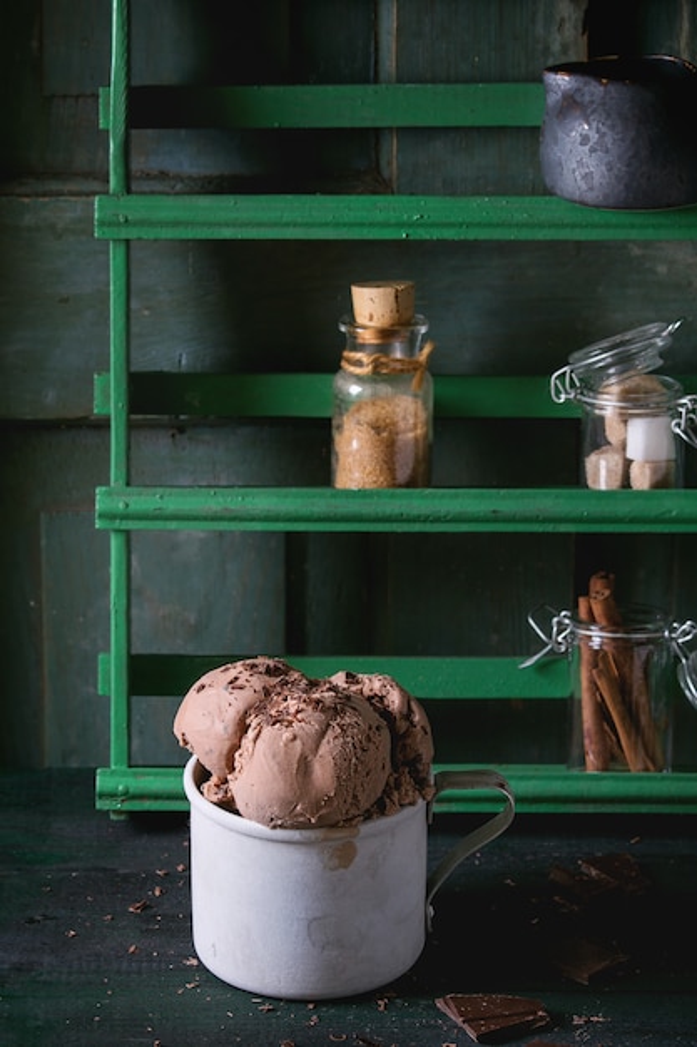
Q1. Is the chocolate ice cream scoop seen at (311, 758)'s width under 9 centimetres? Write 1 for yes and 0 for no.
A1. 1

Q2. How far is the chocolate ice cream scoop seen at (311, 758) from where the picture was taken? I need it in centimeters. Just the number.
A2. 99.8

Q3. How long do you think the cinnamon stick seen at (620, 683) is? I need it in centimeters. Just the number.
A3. 9.4

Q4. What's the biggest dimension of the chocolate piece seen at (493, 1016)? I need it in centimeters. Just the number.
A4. 4.5

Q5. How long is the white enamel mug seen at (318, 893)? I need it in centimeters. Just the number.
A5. 13.2

